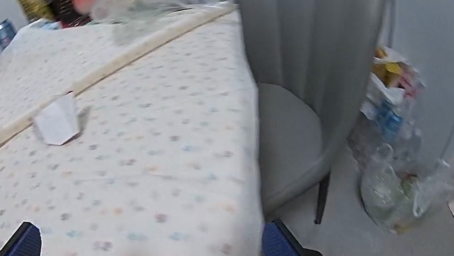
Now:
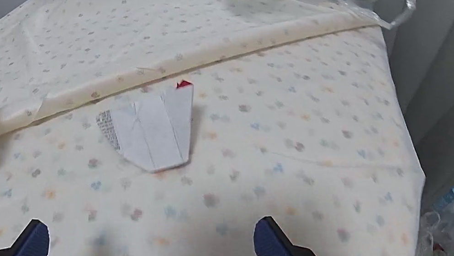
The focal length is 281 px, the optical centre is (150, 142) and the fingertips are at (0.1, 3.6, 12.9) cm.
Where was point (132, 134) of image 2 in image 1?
[46, 126]
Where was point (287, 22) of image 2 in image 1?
[149, 36]
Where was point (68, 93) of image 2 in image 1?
[14, 122]
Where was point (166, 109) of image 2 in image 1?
[61, 107]
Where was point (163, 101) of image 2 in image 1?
[58, 104]
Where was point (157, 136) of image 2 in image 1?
[59, 123]
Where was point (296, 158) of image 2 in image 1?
[145, 111]
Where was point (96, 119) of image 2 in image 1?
[31, 131]
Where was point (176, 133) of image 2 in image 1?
[68, 118]
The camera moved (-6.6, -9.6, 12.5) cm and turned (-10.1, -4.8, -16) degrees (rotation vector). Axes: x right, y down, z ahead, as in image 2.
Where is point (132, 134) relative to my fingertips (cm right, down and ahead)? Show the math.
Same point in image 1: (46, 126)
Lens distortion: small
With the camera's turn undone = (46, 126) rotated by (10.1, 4.8, 16) degrees = (84, 52)
Shift in y = 52 - 134 = -82 px
Pixels from centre = 52 - 142 = -90 px
Depth = (focal length × move down - pixels from centre × move ahead) / shift = (281 × (-9.6) - (-90) × 12.5) / (-82) = (-2697.6 - (-1125)) / (-82) = -1572.6 / (-82) = 19.2 cm
Right of the camera = (x - centre x) × depth / focal length = (132 - 150) × 19.2 / 281 = -1.2 cm
Down from the camera = (y - centre y) × depth / focal length = (134 - 142) × 19.2 / 281 = -0.5 cm
From the fingertips = (right, down, depth) - fingertips = (-1.2, -0.5, 19.2) - (0.1, 3.6, 12.9) = (-1.3, -4.1, 6.3) cm
Would closing now pinch that exact spot? no
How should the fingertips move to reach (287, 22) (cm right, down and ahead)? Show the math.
Same point in image 1: (149, 36)
Lens distortion: too large to triangulate
Depth by eye ≈ 26.5 cm
Right of the camera ≈ 15.3 cm
Down from the camera ≈ -13.3 cm
From the fingertips = (right, down, depth) - fingertips = (15.3, -13.3, 26.5) - (0.1, 3.6, 12.9) = (15.2, -16.9, 13.6) cm
Would closing now pinch that exact spot? no
